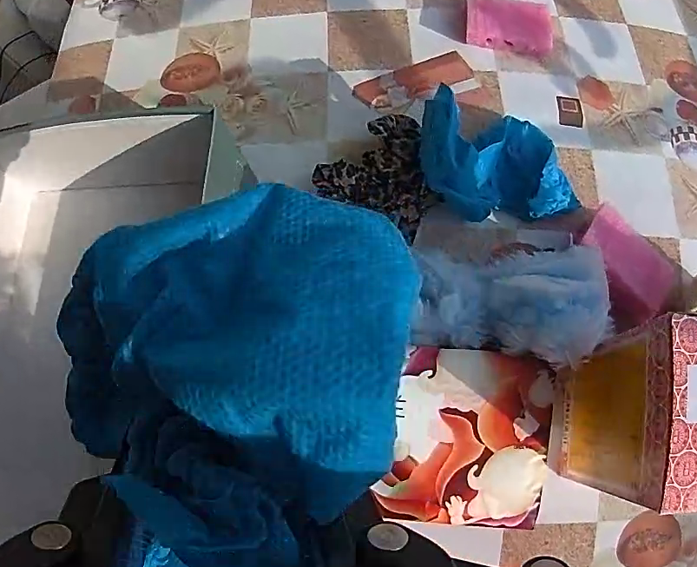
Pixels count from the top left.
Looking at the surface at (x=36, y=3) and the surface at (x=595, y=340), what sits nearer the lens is the surface at (x=595, y=340).
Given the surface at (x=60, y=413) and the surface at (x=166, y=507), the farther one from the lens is the surface at (x=60, y=413).
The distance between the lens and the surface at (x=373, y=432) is eight centimetres.
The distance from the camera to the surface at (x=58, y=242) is thirty-eight centimetres.
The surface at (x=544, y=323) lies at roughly twenty-six centimetres from the camera.
